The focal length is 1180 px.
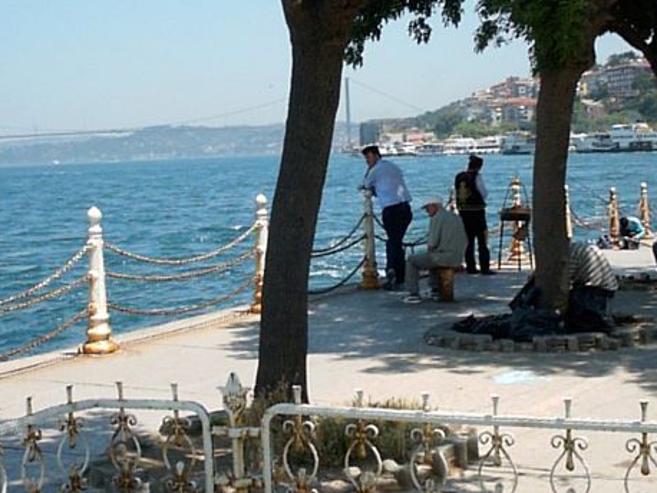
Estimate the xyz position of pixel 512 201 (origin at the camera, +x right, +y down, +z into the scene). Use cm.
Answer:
(350, -86, 2252)

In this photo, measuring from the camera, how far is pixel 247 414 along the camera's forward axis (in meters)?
7.17

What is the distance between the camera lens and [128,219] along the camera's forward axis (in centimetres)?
7185

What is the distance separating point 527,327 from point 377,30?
4911mm

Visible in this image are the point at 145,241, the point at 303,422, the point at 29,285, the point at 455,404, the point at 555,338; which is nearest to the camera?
the point at 303,422

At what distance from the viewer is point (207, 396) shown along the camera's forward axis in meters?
10.0

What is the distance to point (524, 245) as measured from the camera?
2351 centimetres

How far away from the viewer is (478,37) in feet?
57.3

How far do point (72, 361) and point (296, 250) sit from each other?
523 centimetres

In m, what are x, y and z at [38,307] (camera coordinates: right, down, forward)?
(-7.14, 1.50, 28.88)

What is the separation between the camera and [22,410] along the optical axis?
9606mm

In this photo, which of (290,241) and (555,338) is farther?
(555,338)

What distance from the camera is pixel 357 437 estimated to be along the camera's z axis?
6.29 m

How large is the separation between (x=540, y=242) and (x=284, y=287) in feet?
17.1

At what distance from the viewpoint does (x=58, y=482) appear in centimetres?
727

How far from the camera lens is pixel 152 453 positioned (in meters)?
7.48

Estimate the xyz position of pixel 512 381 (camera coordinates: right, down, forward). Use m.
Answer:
(1.56, 1.15, 10.08)

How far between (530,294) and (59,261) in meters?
35.8

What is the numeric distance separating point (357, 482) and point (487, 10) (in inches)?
368

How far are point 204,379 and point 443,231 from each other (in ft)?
16.2

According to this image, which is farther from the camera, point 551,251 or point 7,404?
point 551,251

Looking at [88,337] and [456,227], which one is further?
[456,227]

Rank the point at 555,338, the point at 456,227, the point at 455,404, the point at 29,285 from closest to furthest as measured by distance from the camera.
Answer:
the point at 455,404 → the point at 555,338 → the point at 456,227 → the point at 29,285
